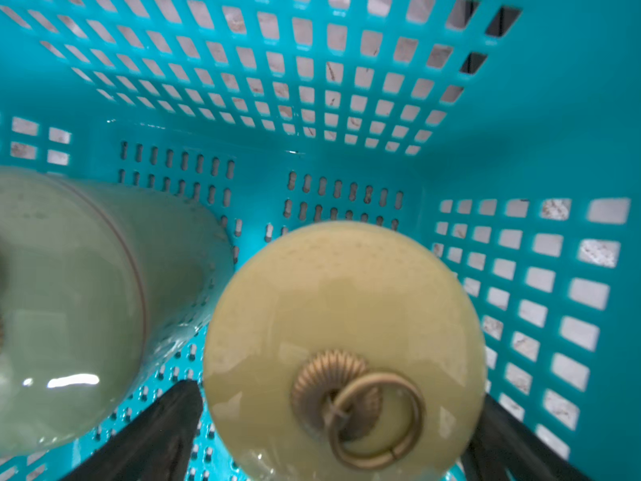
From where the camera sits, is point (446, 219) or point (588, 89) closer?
point (588, 89)

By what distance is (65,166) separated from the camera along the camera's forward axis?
145mm

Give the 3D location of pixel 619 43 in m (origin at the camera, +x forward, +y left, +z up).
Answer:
(0.060, -0.069, 0.042)

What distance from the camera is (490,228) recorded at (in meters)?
0.113

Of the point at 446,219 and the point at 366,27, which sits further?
the point at 446,219

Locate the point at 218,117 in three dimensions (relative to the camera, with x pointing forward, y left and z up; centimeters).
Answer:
(13.8, 5.1, 5.9)

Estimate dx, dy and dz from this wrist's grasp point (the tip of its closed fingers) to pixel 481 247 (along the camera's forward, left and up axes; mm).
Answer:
(20, -67, 47)

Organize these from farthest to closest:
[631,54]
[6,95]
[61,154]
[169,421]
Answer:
1. [61,154]
2. [6,95]
3. [169,421]
4. [631,54]

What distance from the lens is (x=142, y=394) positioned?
172 millimetres

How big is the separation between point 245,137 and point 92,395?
4.71 inches

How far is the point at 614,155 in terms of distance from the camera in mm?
69

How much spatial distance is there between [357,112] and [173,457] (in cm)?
13.4

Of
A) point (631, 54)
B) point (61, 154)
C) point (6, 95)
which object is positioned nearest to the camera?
point (631, 54)

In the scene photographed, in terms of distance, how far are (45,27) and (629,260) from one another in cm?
19.5

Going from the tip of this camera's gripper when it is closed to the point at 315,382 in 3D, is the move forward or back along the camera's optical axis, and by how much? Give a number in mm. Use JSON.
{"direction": "back", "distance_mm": 33}

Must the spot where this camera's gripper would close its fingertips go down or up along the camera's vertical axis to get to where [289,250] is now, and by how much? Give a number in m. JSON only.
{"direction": "up", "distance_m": 0.048}

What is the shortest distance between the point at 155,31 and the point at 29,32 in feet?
0.180

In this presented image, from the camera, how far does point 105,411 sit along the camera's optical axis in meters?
0.078

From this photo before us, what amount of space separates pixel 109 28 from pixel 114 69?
2.7 centimetres

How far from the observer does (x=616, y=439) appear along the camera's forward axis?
0.210ft

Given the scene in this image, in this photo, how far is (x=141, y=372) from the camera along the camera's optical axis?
3.36 inches

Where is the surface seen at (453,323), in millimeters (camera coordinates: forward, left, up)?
(67, -33, -19)

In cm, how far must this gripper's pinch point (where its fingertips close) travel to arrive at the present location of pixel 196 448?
13.6

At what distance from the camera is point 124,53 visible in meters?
0.107

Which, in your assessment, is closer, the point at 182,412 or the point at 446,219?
the point at 182,412

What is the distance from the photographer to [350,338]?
0.213 feet

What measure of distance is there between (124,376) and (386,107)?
0.137 meters
